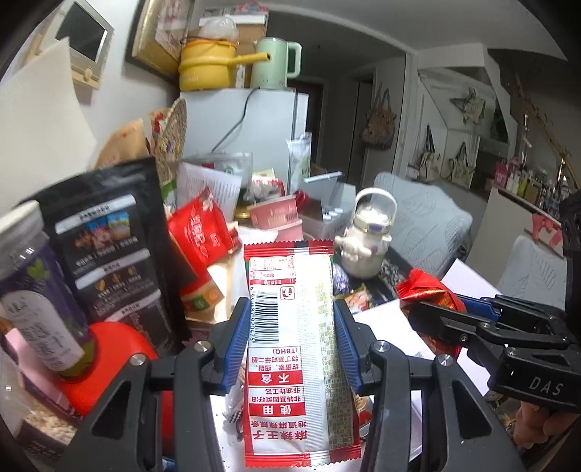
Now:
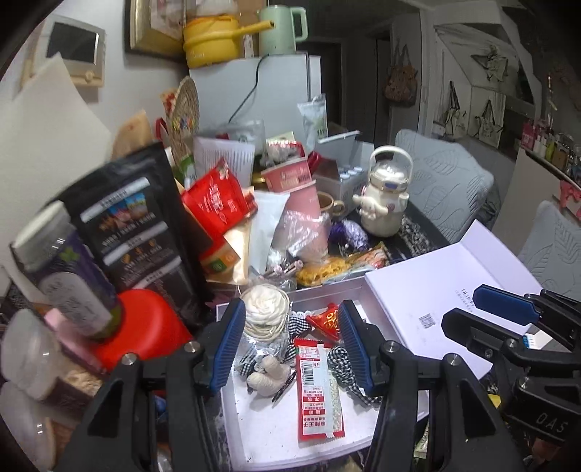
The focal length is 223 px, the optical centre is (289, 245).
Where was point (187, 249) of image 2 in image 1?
[167, 282]
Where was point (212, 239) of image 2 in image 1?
[196, 274]
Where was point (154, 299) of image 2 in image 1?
[130, 334]
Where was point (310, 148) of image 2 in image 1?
[295, 187]
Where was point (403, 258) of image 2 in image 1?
[384, 300]
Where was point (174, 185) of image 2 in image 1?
[162, 209]
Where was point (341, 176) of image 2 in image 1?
[324, 217]
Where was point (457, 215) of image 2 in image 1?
[435, 255]
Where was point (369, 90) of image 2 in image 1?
[346, 132]
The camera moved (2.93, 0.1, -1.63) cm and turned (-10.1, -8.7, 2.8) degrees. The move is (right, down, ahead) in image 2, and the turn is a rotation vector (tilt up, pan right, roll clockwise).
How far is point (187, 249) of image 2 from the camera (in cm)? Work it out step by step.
Same point in image 1: (167, 282)
Lens distortion: too large to triangulate
Depth by eye ~ 26.1 cm
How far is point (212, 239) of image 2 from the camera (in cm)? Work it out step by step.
Same point in image 1: (196, 274)
Lens distortion: too large to triangulate
Depth by eye ~ 27.2 cm
